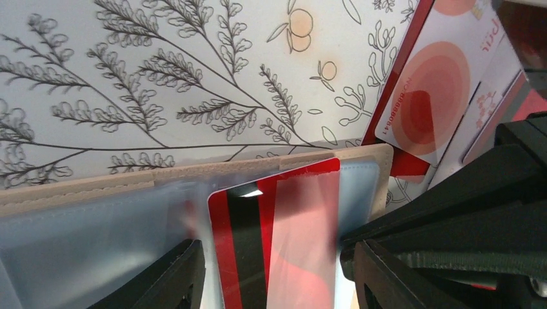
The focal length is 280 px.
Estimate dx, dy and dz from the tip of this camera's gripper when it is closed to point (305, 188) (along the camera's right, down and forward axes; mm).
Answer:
(10, -21, 14)

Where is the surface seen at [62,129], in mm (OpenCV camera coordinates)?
(-57, -7, 74)

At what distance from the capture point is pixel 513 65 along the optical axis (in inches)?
6.07

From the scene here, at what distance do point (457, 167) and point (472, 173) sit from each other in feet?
0.200

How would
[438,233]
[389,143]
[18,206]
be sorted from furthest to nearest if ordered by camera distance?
[389,143]
[438,233]
[18,206]

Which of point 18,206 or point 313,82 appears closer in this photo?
point 18,206

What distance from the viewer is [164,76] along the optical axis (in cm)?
8.1

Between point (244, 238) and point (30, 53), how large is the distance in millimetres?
82

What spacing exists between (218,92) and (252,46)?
0.018 meters

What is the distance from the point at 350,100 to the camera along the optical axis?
0.113 metres

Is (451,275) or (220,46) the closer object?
(220,46)

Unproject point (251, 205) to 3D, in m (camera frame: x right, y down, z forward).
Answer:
(-0.008, 0.019, 0.100)

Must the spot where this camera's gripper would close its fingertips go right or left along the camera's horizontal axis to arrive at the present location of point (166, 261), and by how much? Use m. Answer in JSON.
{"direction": "left", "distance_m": 0.031}

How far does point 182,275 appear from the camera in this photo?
0.261 ft

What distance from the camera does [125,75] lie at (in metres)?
0.077

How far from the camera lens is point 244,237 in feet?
0.336

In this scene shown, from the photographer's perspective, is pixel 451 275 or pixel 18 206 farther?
pixel 451 275

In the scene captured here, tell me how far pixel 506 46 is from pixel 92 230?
0.203 meters

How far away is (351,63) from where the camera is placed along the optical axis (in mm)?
108

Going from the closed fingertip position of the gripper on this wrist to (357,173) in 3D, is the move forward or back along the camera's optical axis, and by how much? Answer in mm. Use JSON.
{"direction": "forward", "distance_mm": 25}

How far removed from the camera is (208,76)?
86 millimetres

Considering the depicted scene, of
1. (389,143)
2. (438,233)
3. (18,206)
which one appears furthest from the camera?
(389,143)

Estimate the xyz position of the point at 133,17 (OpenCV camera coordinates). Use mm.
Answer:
(-37, -36, 73)

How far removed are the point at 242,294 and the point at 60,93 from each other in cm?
9.2

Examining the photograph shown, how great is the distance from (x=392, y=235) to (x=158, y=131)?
95mm

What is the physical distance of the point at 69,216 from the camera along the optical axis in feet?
0.255

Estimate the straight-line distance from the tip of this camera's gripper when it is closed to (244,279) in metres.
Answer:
0.025
